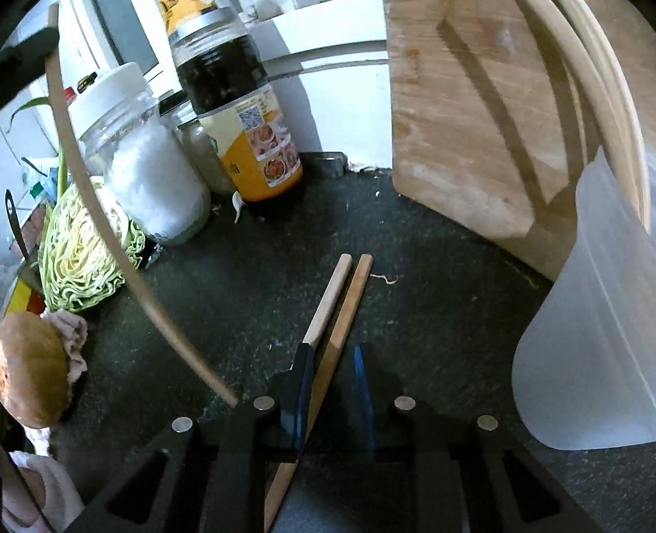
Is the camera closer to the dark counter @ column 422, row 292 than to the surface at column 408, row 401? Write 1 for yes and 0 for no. 0
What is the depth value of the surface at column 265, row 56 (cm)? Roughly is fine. 18 centimetres
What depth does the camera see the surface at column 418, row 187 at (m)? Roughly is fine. 0.17 metres
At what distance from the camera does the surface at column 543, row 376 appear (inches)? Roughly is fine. 3 inches
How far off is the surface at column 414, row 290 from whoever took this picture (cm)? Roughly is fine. 14 centimetres
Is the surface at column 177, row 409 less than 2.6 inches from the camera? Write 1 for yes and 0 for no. 0
